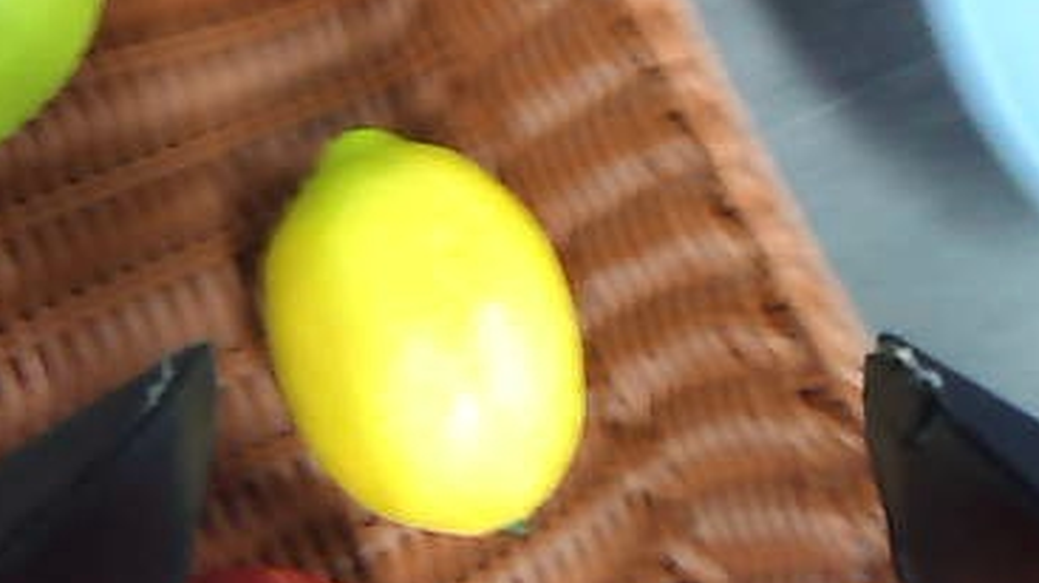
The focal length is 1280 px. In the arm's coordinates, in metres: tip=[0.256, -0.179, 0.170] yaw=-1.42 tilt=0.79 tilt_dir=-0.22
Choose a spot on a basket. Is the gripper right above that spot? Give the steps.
Basket: at (553, 125)
Going straight down, the gripper lands at: (331, 485)
Gap right in the picture ≈ 0.047 m
Gap up in the picture ≈ 0.079 m
Picture right, in the arm's axes = (cos(yaw), sin(yaw)) = (cos(-1.42), sin(-1.42)) = (0.150, -0.989)
Picture up, in the arm's axes = (-sin(yaw), cos(yaw)) = (0.989, 0.150)
Move = gap right × picture right + gap up × picture up = 0.047 × (0.150, -0.989) + 0.079 × (0.989, 0.150) = (0.085, -0.035) m
Target = tip + move = (0.256, -0.179) + (0.085, -0.035) = (0.341, -0.214) m
Distance to move = √(0.085² + (-0.035)²) = 0.092 m
Lined up (within 0.02 m)? 0.092 ≥ 0.02, so no
